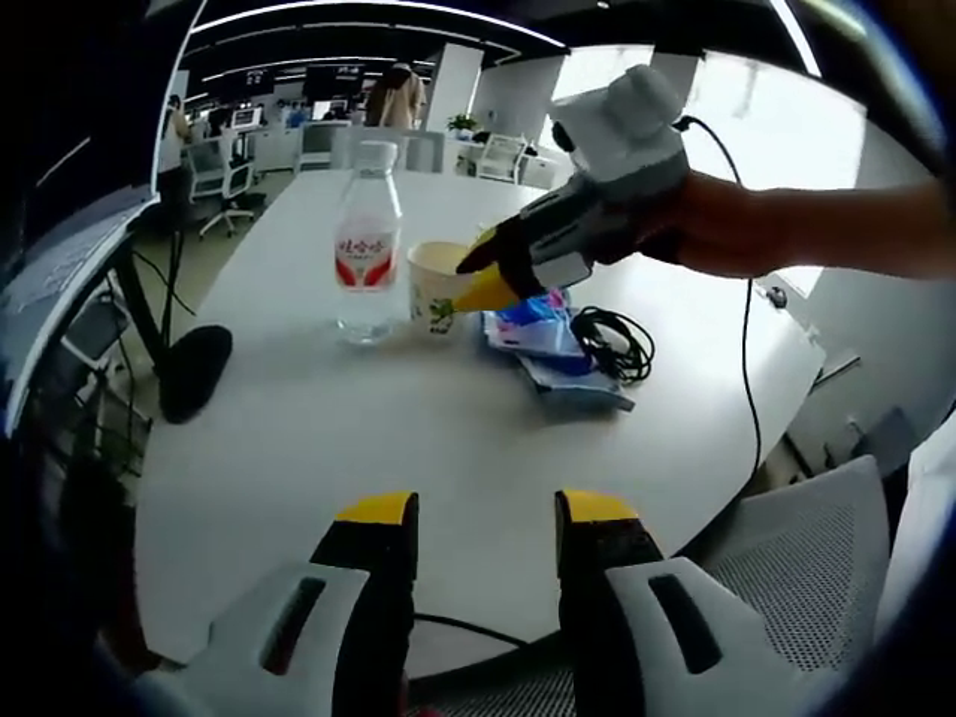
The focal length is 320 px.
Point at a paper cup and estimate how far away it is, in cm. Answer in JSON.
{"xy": [439, 275], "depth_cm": 24.6}
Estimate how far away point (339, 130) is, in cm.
82.5
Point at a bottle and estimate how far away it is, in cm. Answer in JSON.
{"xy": [369, 224], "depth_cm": 20.4}
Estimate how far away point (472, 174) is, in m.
3.08
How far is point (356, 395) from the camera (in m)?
0.23
